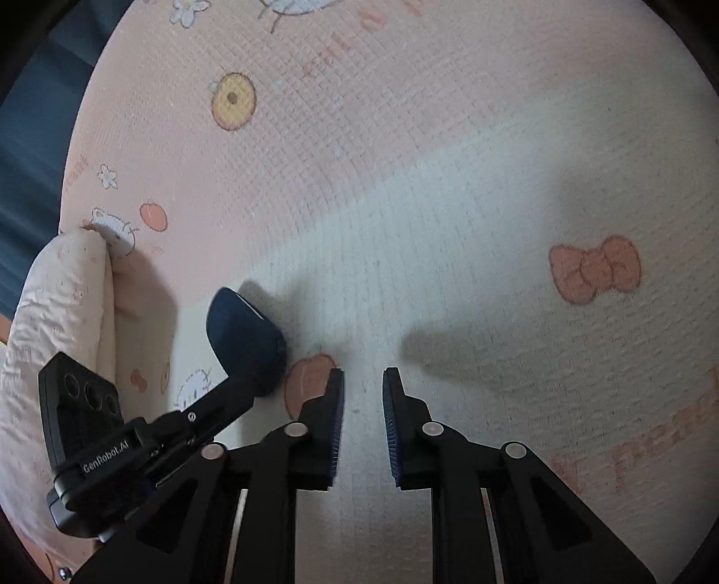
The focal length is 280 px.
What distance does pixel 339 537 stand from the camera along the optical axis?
0.425 feet

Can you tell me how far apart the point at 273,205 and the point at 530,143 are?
24.5cm

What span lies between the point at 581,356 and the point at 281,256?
0.269 metres

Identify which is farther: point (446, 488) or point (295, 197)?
point (295, 197)

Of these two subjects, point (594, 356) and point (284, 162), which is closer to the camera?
point (594, 356)

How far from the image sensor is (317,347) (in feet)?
0.665

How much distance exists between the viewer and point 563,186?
0.406ft

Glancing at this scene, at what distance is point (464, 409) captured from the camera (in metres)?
0.121

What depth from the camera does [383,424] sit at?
0.485 ft

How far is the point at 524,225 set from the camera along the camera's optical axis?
0.134m

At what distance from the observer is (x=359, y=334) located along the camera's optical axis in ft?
0.601

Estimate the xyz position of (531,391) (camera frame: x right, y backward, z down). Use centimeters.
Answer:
(7.9, -10.5, 4.2)

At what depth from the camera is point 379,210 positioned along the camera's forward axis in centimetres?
21.6

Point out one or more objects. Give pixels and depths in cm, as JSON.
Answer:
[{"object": "blanket", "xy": [450, 270], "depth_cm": 15.7}]

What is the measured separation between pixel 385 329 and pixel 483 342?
0.208ft

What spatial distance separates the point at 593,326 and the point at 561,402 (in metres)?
0.038

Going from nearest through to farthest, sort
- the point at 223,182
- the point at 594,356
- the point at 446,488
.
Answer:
the point at 446,488 → the point at 594,356 → the point at 223,182

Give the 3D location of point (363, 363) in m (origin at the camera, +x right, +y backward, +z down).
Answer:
(0.002, -0.173, 0.040)
